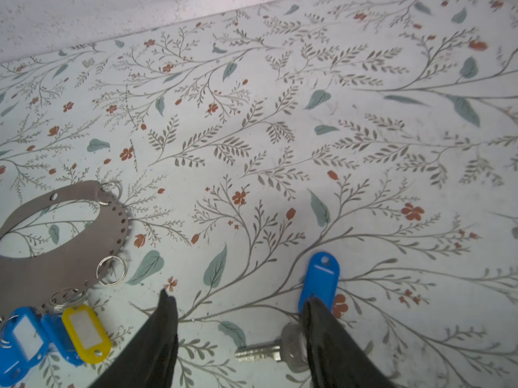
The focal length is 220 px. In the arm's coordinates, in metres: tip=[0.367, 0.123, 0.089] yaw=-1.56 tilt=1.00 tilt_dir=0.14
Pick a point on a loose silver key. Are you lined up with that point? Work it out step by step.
Loose silver key: at (259, 351)
Where the gripper would land if it went straight down: (263, 313)
Gap right in the picture ≈ -0.003 m
Gap up in the picture ≈ -0.021 m
Picture right, in the arm's axes = (cos(yaw), sin(yaw)) = (cos(-1.56), sin(-1.56)) = (0.011, -1.000)
Picture up, in the arm's axes = (-sin(yaw), cos(yaw)) = (1.000, 0.011)
Move = gap right · picture right + gap up · picture up = -0.003 · (0.011, -1.000) + (-0.021) · (1.000, 0.011) = (-0.021, 0.003) m
Target = tip + move = (0.367, 0.123) + (-0.021, 0.003) = (0.346, 0.126) m
Distance to move = √((-0.021)² + 0.003²) = 0.021 m
Lined up (within 0.02 m)? 0.021 ≥ 0.02, so no
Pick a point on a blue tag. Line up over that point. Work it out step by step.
Blue tag: at (319, 275)
Where the gripper would land if it went straight down: (263, 313)
Gap right in the picture ≈ 0.043 m
Gap up in the picture ≈ 0.023 m
Picture right, in the arm's axes = (cos(yaw), sin(yaw)) = (cos(-1.56), sin(-1.56)) = (0.011, -1.000)
Picture up, in the arm's axes = (-sin(yaw), cos(yaw)) = (1.000, 0.011)
Move = gap right · picture right + gap up · picture up = 0.043 · (0.011, -1.000) + 0.023 · (1.000, 0.011) = (0.023, -0.043) m
Target = tip + move = (0.367, 0.123) + (0.023, -0.043) = (0.390, 0.080) m
Distance to move = √(0.023² + (-0.043)²) = 0.049 m
Lined up already (within 0.02 m)? 0.049 ≥ 0.02, so no
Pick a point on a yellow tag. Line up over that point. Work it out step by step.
Yellow tag: at (85, 332)
Where the gripper would land if it went straight down: (263, 313)
Gap right in the picture ≈ -0.131 m
Gap up in the picture ≈ -0.010 m
Picture right, in the arm's axes = (cos(yaw), sin(yaw)) = (cos(-1.56), sin(-1.56)) = (0.011, -1.000)
Picture up, in the arm's axes = (-sin(yaw), cos(yaw)) = (1.000, 0.011)
Move = gap right · picture right + gap up · picture up = -0.131 · (0.011, -1.000) + (-0.010) · (1.000, 0.011) = (-0.011, 0.131) m
Target = tip + move = (0.367, 0.123) + (-0.011, 0.131) = (0.356, 0.254) m
Distance to move = √((-0.011)² + 0.131²) = 0.131 m
Lined up already (within 0.02 m)? 0.131 ≥ 0.02, so no
